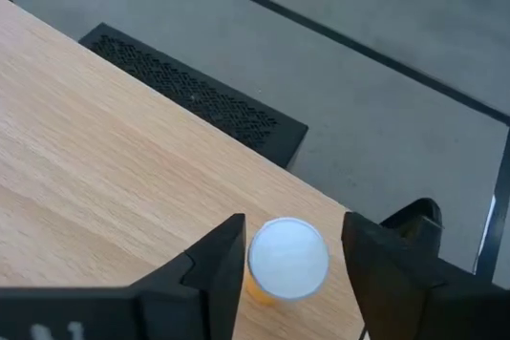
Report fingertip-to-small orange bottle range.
1.4 centimetres
